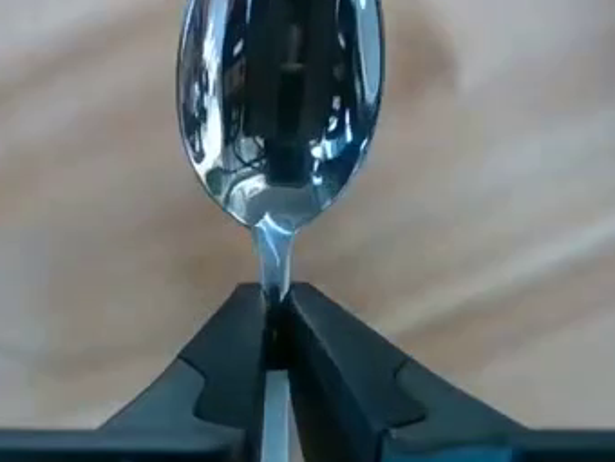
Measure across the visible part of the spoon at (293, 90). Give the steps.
Physical size ~ 3.7 cm
Edges: (178, 62), (378, 112)
Apparent size = sqrt((378 - 178)**2 + (112 - 62)**2) = 206 px
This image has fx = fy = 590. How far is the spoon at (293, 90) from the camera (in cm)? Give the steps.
Depth = focal length * physical size / apparent size = 590 * 3.7 / 206 = 10.6 cm
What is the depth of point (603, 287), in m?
0.129
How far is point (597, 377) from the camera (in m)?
0.130
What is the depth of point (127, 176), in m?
0.129
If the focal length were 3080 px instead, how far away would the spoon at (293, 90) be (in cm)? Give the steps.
Depth = focal length * physical size / apparent size = 3080 * 3.7 / 206 = 55.3 cm
